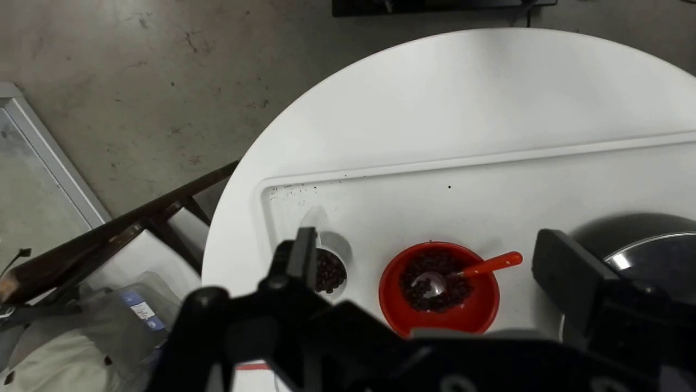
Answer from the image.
The front-to-back separation from the jug at pixel x=339, y=289 back to the spot at x=174, y=62 is 799 mm.
Seen from the camera, the red handle at pixel x=493, y=264 lies at a depth of 508 mm.
Along the camera's viewing axis, the bowl at pixel x=481, y=308 is 571 mm out.
The camera sees the spot at x=99, y=32 at a depth of 1405 mm.
The distance between the lens and the spot at x=442, y=107 is 548 mm.
